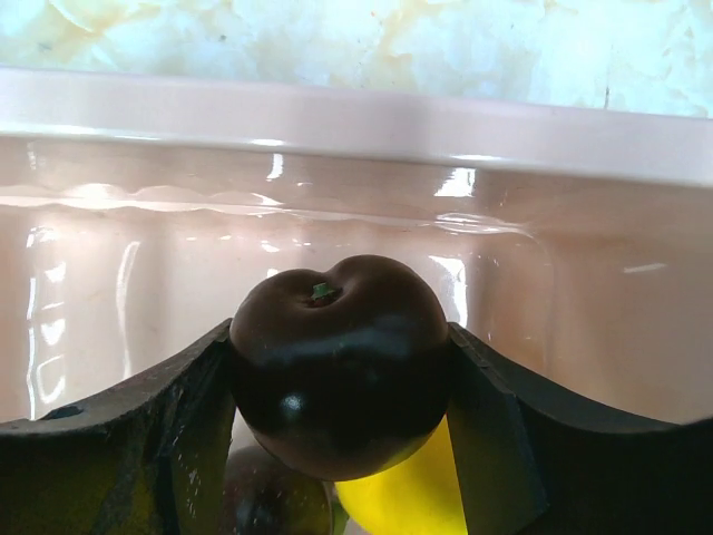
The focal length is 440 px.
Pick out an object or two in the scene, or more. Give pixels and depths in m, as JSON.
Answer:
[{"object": "dark brown-black fruit", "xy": [335, 357], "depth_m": 0.101}, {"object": "yellow fruit", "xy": [407, 490], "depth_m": 0.165}]

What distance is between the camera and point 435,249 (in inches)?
8.75

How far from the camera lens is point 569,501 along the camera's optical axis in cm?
6.3

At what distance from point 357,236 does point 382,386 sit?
0.128 metres

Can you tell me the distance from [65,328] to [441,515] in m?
0.203

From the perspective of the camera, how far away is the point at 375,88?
0.712 ft

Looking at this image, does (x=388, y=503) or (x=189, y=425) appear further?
(x=388, y=503)

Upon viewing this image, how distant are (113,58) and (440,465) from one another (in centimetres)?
24.2

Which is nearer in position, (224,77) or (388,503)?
(388,503)

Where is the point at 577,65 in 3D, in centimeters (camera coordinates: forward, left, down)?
(21.7, -11.1, -10.3)

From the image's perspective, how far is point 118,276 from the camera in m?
0.223

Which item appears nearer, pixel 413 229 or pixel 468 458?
pixel 468 458

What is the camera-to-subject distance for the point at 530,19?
21.5 cm

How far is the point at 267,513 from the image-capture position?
6.98 inches

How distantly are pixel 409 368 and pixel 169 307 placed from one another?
16.1 cm

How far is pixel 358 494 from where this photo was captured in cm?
17.4

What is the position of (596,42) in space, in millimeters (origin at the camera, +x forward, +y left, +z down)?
(216, -121, -114)

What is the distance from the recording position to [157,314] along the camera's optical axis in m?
0.224
